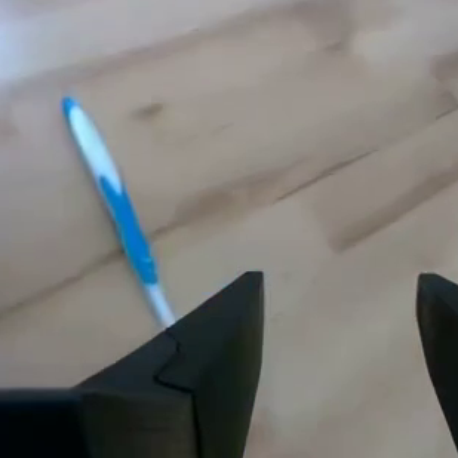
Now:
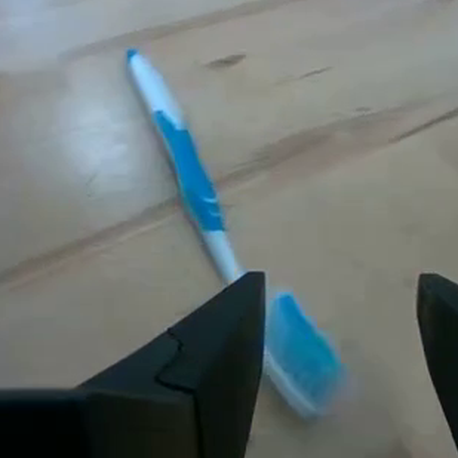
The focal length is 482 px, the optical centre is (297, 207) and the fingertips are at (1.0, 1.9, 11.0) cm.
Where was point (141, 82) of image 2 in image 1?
[81, 140]
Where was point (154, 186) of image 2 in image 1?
[98, 238]
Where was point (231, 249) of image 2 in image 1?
[164, 298]
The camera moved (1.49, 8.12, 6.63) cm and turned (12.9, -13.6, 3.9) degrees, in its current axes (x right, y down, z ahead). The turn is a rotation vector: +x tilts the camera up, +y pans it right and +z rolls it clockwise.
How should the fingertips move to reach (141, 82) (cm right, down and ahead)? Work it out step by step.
Same point in image 1: (81, 140)
Lens distortion: small
With the camera's turn undone = (81, 140) rotated by (-12.9, 13.6, -3.9) degrees = (208, 260)
Disparity in y = 260 - 82 = 178 px
Pixels from centre = 260 - 207 = 53 px
Depth = (focal length * move down - pixels from centre * move ahead) / disparity = (482 * 8.12 - 53 * 6.63) / 178 = (3913.84 - 351.39) / 178 = 3562.45 / 178 = 20.0 cm
Right of the camera = (x - centre x) * depth / focal length = (141 - 297) * 20.0 / 482 = -6.5 cm
Down from the camera = (y - centre y) * depth / focal length = (82 - 207) * 20.0 / 482 = -5.2 cm
Offset = (right, down, depth) - fingertips = (-6.5, -5.2, 20.0) - (1.0, 1.9, 11.0) = (-7.5, -7.1, 9.0) cm
Is that point where the fingertips would close? no
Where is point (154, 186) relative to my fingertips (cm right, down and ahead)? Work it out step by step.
Same point in image 1: (98, 238)
Lens distortion: small
With the camera's turn undone = (98, 238) rotated by (-12.9, 13.6, -3.9) degrees = (223, 355)
Disparity in y = 355 - 186 = 169 px
Pixels from centre = 355 - 207 = 148 px
Depth = (focal length * move down - pixels from centre * move ahead) / disparity = (482 * 8.12 - 148 * 6.63) / 169 = (3913.84 - 981.24) / 169 = 2932.6 / 169 = 17.4 cm
Right of the camera = (x - centre x) * depth / focal length = (154 - 297) * 17.4 / 482 = -5.2 cm
Down from the camera = (y - centre y) * depth / focal length = (186 - 207) * 17.4 / 482 = -0.8 cm
Offset = (right, down, depth) - fingertips = (-5.2, -0.8, 17.4) - (1.0, 1.9, 11.0) = (-6.2, -2.7, 6.4) cm
Is that point where the fingertips would close? no
